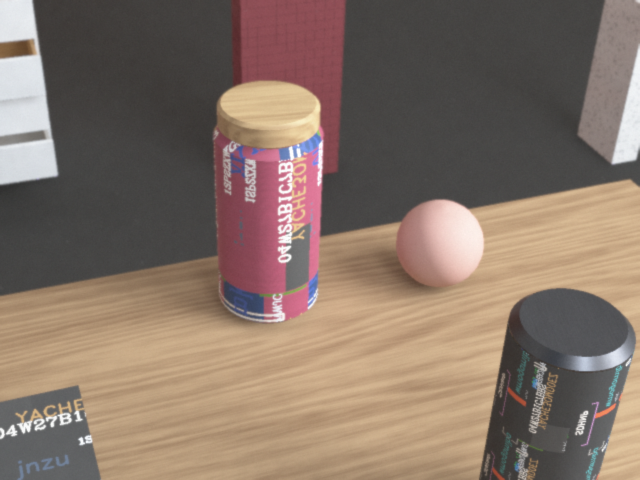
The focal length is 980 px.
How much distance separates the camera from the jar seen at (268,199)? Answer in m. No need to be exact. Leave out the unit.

0.6

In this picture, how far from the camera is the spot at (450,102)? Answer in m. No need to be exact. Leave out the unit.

2.8

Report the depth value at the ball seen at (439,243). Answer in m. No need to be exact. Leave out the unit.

0.6

